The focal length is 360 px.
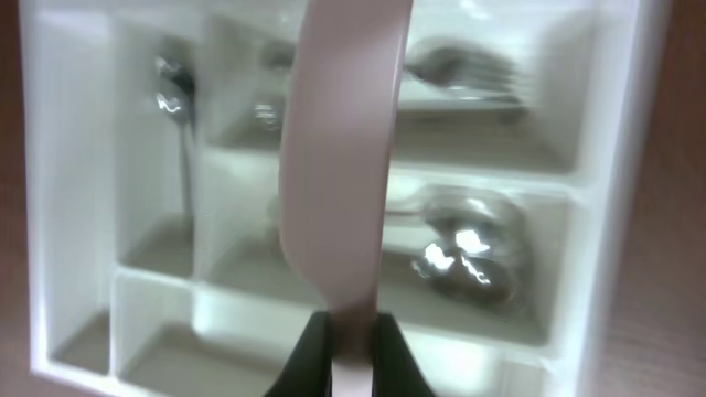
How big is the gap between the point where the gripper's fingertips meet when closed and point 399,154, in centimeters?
16.0

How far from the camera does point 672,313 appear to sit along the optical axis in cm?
23.3

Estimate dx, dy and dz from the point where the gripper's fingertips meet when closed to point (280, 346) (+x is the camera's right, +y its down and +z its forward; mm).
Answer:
(-60, 97, 218)

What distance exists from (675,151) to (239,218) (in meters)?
0.31

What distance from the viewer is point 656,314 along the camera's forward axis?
9.27 inches

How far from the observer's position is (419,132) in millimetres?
262

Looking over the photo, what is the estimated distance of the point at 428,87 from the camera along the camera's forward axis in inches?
10.15

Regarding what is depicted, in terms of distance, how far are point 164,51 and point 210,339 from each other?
0.26m

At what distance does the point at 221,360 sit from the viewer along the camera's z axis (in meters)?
0.33

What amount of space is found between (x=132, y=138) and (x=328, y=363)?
0.30 m

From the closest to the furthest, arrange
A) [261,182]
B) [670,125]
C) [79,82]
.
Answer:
[670,125]
[261,182]
[79,82]

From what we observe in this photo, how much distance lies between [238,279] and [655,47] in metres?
0.33

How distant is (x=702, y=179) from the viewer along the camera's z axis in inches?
8.83

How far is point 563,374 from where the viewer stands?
0.681 ft

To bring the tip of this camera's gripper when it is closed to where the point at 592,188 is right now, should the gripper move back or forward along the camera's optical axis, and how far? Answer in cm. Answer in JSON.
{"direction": "forward", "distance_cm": 10.2}

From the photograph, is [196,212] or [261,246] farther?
[261,246]

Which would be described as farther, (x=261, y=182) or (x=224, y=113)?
(x=261, y=182)

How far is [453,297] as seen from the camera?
0.25 m

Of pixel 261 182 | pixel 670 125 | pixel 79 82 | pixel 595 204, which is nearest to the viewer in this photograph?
pixel 595 204

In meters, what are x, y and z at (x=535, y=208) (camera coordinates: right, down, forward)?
(0.121, 0.008, 0.233)

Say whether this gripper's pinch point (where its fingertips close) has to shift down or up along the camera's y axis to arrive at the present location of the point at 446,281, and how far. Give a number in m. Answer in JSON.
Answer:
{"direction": "down", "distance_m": 0.026}

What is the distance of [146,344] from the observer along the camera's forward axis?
0.33 metres

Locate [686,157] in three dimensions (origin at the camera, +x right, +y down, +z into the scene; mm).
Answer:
(214, -25, 226)

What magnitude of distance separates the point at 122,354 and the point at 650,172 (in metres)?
0.43

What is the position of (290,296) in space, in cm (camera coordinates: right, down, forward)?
(-4.3, 7.2, 25.9)

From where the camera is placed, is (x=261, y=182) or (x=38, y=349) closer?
(x=261, y=182)
